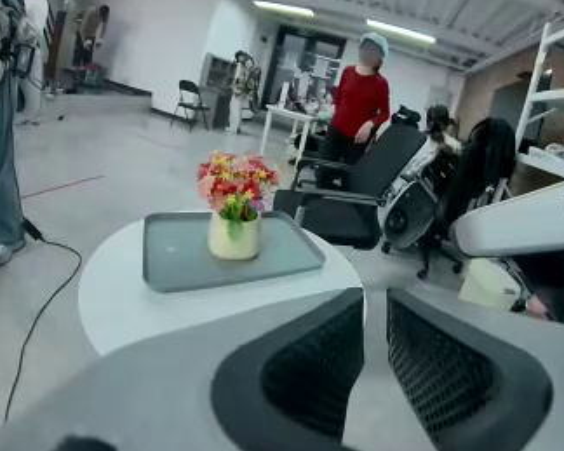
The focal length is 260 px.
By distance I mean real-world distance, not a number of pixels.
Prompt: Let me check the distance from the spot at pixel (296, 26) to the spot at pixel (333, 258).
Response: About 5.30 m

Prompt: Let me check the distance from the spot at pixel (376, 28) to the spot at pixel (145, 107).
Response: About 4.35 m

Prompt: Let me check the distance from the spot at pixel (476, 101) to the spot at pixel (366, 223).
Response: About 4.04 m

Prompt: Find the depth of the spot at pixel (296, 26).
Response: About 4.25 m

Prompt: From where this photo was taken, how far away is the spot at pixel (145, 107)?
Response: About 4.38 m

Prompt: Would you say the spot at pixel (366, 223) is behind the spot at pixel (476, 101), depth-wise, from the camera's view?
Response: No

Prompt: How much farther from the viewer is the spot at pixel (263, 58) than the spot at pixel (333, 258)?
Response: About 4.10 m

